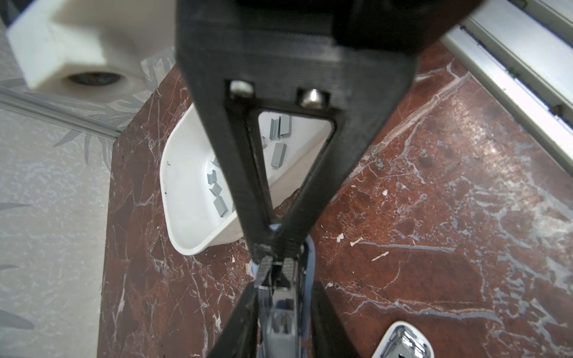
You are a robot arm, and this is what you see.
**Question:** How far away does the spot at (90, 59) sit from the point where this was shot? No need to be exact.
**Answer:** 7 cm.

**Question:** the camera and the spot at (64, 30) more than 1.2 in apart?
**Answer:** Yes.

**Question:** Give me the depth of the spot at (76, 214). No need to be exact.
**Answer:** 51 cm.

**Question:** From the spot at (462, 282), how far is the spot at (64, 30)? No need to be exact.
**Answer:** 24 cm.

